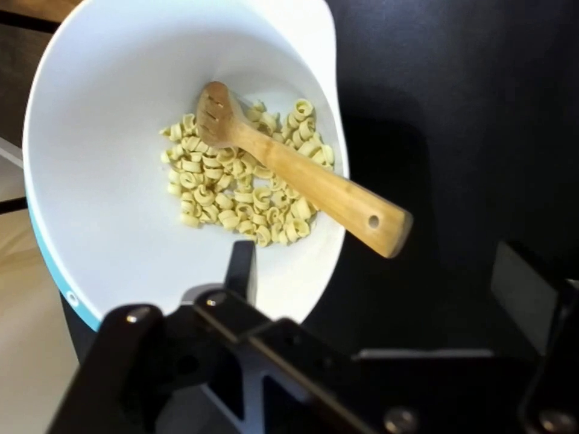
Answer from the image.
> Is the spot at 31,256 further back in the scene than the spot at 401,25? (yes/no)
yes
> Is the spot at 25,104 further back in the scene than the spot at 90,299? (yes/no)
yes
> Is the spot at 53,242 further back in the scene than the spot at 209,263? (yes/no)
no
> Please compute the straight-line distance between the spot at 25,104 and the spot at 31,256. Reply in plain English.
distance from the spot at 25,104 to the spot at 31,256 is roughly 774 mm
